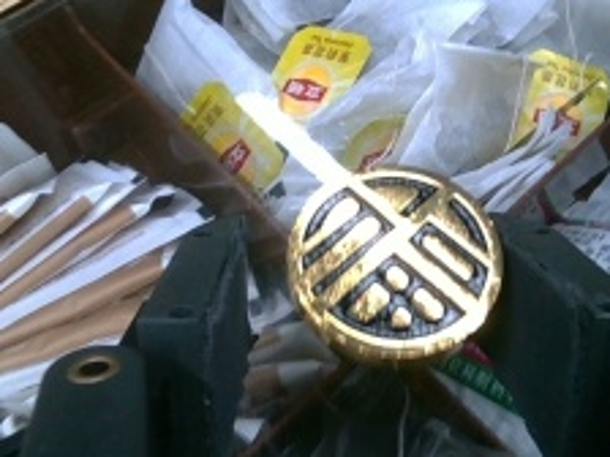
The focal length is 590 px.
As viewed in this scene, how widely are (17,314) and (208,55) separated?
0.082 metres

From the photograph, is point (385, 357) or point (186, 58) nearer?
point (385, 357)

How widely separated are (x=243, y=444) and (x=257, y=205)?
1.84 inches

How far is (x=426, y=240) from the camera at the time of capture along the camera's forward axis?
9.0 centimetres

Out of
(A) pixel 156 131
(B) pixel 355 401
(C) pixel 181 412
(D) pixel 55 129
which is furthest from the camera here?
(D) pixel 55 129

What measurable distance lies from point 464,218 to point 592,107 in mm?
79

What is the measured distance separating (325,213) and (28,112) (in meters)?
0.115

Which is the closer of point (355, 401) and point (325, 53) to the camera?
point (355, 401)

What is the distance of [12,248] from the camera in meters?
0.150

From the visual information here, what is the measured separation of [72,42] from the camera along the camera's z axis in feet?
0.545

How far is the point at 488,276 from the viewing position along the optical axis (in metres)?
0.086

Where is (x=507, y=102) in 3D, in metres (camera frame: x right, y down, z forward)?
(0.051, -0.032, 0.148)

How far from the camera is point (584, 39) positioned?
0.166 metres

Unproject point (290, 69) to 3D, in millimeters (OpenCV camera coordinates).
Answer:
(-4, -45, 165)

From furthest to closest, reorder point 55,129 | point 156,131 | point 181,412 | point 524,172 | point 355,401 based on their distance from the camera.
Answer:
point 55,129
point 156,131
point 524,172
point 355,401
point 181,412

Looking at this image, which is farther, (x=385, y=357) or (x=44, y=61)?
(x=44, y=61)

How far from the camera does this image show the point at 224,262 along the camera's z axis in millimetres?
86

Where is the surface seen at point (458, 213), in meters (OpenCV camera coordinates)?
(0.024, -0.002, 0.091)

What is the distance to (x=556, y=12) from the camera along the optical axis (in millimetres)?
166

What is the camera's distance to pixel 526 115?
14.6 centimetres

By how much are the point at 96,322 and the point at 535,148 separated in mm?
107

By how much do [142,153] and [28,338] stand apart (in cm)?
5.9

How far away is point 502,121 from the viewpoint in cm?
14.8
